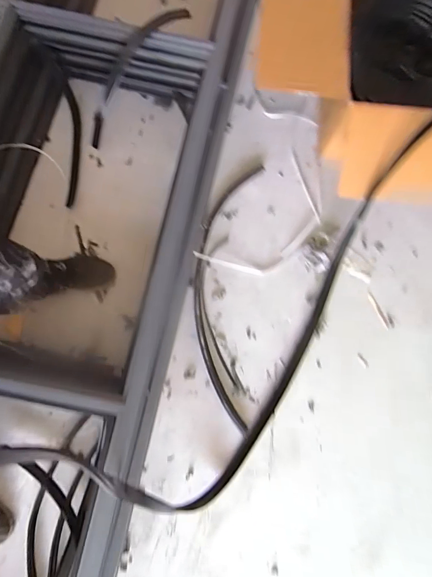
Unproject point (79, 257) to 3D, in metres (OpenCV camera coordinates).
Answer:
(-0.391, -0.090, 1.009)

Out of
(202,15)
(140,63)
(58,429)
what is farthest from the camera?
(202,15)

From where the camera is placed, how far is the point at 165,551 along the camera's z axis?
3.086ft

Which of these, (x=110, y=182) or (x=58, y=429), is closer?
(x=58, y=429)

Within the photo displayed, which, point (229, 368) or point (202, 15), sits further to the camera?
point (202, 15)

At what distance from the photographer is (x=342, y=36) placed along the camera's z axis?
3.902ft

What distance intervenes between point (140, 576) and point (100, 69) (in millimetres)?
1459

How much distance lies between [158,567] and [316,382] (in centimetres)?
64.2

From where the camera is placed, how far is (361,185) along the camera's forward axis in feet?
3.40

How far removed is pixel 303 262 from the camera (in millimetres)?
1076

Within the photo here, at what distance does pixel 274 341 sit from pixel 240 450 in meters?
0.31

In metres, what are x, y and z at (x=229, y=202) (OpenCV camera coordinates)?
(0.044, -0.267, 1.100)

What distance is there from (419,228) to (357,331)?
38.2 centimetres

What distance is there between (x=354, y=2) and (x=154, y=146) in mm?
786

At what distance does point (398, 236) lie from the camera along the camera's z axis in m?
1.13

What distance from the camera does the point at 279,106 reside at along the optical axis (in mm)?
1180

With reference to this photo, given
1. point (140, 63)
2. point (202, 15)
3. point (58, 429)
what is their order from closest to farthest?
point (58, 429) → point (140, 63) → point (202, 15)

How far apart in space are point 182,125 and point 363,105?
1.761 feet

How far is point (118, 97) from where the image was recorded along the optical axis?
1.15 meters

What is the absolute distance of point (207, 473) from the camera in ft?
3.11

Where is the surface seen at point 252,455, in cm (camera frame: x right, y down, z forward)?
(9.9, 46.1, 97.0)

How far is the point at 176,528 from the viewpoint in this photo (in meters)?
0.96

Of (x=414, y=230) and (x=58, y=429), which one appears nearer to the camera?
(x=58, y=429)
